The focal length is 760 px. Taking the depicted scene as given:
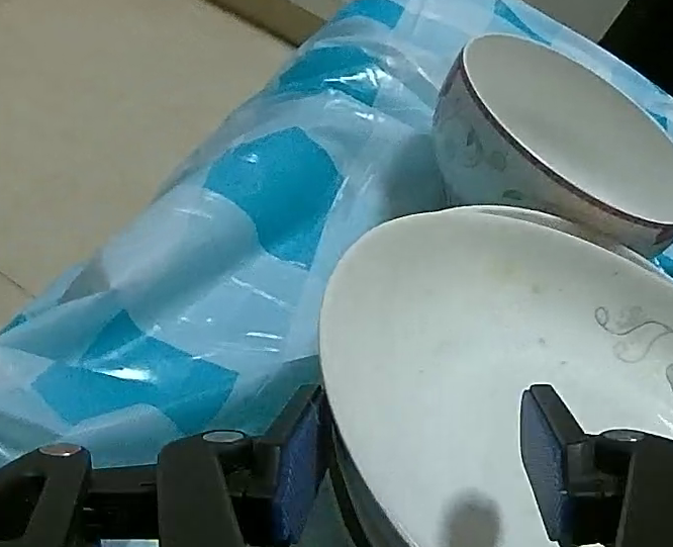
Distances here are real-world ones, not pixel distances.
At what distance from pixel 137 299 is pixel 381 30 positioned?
8.89 inches

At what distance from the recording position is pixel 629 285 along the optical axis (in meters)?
0.213

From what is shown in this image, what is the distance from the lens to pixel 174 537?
0.261 feet

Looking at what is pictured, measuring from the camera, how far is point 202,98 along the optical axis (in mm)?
1186

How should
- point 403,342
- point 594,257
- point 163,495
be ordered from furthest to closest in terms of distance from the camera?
point 594,257 → point 403,342 → point 163,495

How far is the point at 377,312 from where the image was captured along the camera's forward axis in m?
0.173

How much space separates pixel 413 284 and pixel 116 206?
0.841 meters

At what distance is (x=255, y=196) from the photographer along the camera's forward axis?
0.761ft

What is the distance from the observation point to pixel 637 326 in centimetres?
21.0

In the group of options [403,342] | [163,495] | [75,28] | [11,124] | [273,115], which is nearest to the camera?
[163,495]

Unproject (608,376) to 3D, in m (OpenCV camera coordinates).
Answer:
(0.077, 0.030, 0.204)

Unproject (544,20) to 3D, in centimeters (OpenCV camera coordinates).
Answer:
(14.3, -17.8, 49.5)

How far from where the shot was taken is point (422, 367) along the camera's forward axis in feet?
0.581

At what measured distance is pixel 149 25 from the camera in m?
1.266

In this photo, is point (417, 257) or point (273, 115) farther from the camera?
point (273, 115)

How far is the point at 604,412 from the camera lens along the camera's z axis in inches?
7.79

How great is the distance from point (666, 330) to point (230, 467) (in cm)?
15.6

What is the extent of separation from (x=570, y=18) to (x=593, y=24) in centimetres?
4.1

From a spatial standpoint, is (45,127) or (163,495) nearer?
(163,495)

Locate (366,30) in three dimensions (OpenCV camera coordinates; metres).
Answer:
(0.013, -0.118, 0.354)

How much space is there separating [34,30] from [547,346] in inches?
45.60

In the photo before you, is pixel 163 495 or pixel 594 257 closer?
pixel 163 495

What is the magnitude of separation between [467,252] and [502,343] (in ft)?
0.086
